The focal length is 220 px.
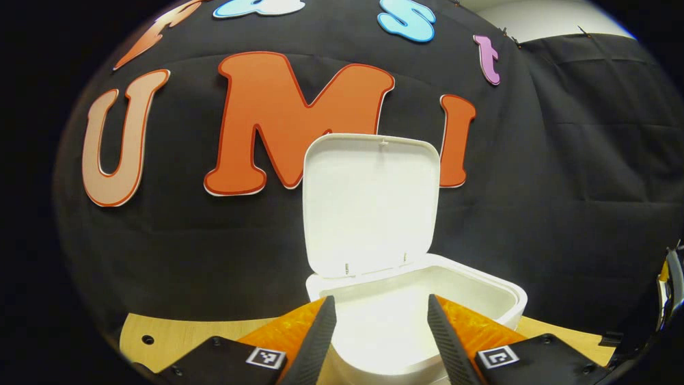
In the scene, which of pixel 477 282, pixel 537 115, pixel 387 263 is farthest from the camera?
pixel 537 115

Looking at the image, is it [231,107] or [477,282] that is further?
[231,107]

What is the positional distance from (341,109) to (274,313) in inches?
23.34

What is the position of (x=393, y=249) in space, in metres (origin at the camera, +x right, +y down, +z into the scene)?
(0.084, 0.107, 0.340)

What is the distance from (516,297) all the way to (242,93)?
567 mm

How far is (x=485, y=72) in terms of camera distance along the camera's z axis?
1.829 ft

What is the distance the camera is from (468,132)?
1.917ft

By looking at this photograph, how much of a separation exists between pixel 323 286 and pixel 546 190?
771mm

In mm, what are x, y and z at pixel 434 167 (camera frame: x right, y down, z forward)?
(149, -48, 330)

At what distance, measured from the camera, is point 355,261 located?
1.043ft

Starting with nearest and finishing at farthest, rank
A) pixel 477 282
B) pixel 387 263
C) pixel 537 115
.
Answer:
pixel 477 282 < pixel 387 263 < pixel 537 115

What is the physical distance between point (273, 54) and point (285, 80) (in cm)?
8.1

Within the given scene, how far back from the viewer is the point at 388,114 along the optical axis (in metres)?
0.473

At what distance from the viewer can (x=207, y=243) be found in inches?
15.47

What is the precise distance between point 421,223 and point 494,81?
74.0 centimetres

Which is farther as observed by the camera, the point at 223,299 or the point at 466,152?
the point at 466,152

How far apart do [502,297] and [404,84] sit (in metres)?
0.548

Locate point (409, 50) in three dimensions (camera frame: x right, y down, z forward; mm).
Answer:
(162, -446, 462)

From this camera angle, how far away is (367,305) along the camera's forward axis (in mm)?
309

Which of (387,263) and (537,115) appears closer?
(387,263)

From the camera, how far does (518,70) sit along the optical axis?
54.7 centimetres

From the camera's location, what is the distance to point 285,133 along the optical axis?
0.401 meters

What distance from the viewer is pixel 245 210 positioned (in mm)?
414
